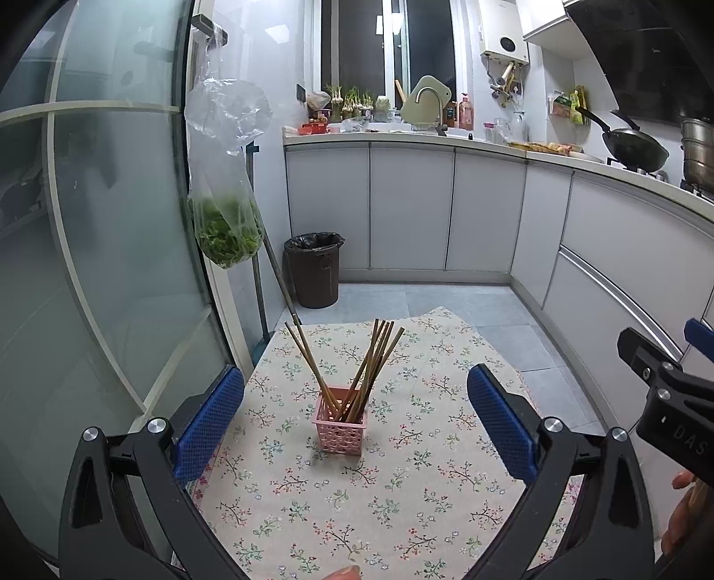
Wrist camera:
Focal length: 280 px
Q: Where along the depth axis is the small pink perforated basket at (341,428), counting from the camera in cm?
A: 36.4cm.
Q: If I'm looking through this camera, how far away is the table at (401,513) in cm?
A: Close to 30.5cm.
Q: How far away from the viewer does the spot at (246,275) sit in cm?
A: Around 86.6cm.
